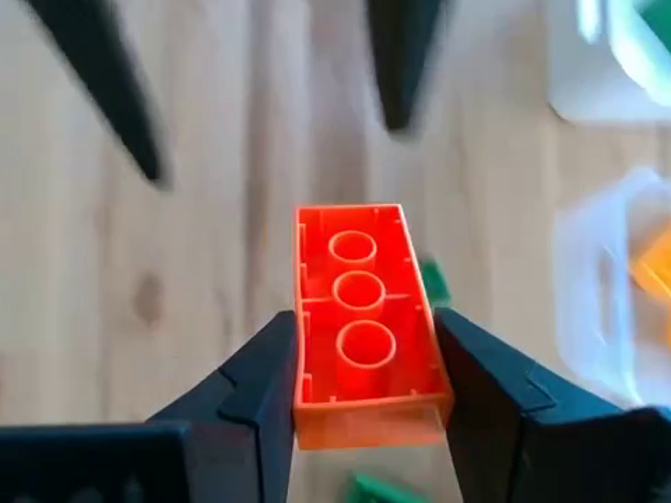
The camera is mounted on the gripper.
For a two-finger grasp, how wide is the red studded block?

Maybe 30mm.

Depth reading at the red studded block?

About 97mm from the camera.

